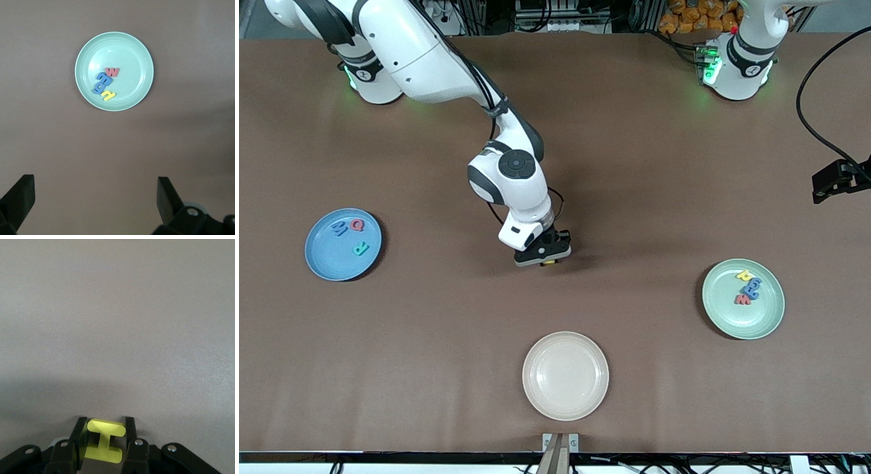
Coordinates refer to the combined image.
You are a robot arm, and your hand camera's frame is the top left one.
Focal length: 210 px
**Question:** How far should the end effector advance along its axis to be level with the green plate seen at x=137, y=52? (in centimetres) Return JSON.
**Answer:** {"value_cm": 38.4}

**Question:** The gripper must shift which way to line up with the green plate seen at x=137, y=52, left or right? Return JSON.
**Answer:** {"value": "right"}

